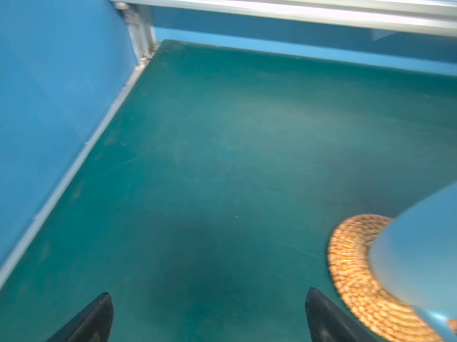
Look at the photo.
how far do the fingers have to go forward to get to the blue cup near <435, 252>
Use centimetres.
Approximately 1.9 cm
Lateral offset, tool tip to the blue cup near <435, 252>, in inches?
Right 5.2 in
